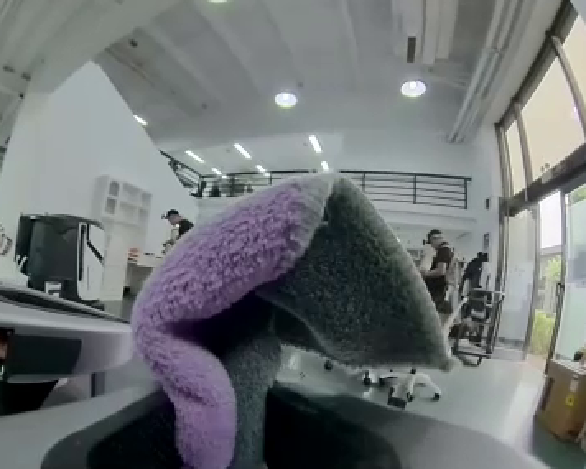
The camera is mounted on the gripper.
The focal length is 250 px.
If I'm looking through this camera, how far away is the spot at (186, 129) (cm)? ~574.8 centimeters.
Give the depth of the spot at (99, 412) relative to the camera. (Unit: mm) ~48 millimeters.
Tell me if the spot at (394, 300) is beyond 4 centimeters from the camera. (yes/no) Yes.
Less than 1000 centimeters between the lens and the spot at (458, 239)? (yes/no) Yes.
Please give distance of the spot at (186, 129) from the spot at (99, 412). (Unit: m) ~6.848 meters.
